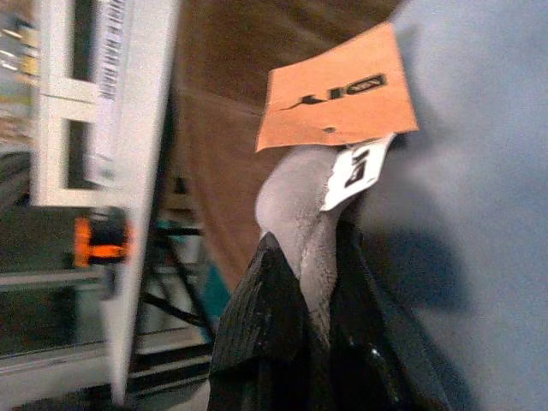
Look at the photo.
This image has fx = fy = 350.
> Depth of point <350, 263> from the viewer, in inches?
2.8 in
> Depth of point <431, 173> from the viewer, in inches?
3.7 in
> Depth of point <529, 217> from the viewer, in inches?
3.0 in
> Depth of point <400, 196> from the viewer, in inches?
3.9 in
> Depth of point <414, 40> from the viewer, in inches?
4.3 in
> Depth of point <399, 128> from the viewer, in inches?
3.4 in
